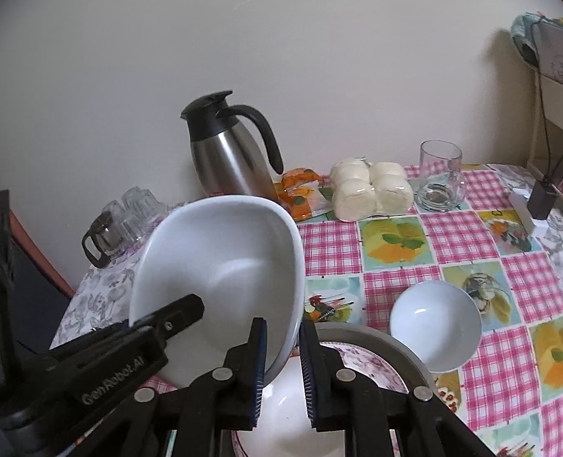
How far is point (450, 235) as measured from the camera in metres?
0.368

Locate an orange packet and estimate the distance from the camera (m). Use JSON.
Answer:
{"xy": [301, 193], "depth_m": 0.492}

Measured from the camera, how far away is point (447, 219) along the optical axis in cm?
40.2

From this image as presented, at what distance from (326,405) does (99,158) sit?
865mm

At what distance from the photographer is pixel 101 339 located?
128 millimetres

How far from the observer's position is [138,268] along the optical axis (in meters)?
0.138

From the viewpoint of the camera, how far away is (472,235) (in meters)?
0.354

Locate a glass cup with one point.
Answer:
(439, 173)

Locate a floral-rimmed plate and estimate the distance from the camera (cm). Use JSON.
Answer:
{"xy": [369, 363], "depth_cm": 22.4}

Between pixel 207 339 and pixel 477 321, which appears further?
pixel 477 321

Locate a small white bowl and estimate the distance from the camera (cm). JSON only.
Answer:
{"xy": [435, 325], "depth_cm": 25.9}

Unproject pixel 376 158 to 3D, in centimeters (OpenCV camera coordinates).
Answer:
(23.0, -17.5, 57.7)

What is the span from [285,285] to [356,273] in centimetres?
24.6

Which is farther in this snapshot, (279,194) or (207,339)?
(279,194)

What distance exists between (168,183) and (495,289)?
0.793m

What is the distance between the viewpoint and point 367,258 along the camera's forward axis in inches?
15.23

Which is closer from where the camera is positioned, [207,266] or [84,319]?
[207,266]

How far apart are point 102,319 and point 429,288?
0.623m

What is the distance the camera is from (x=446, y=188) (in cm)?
38.1

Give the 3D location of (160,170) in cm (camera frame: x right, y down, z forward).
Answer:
(-34.0, -17.3, 65.5)

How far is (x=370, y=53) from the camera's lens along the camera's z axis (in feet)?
1.393

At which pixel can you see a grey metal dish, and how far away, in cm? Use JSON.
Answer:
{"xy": [393, 343], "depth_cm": 21.9}
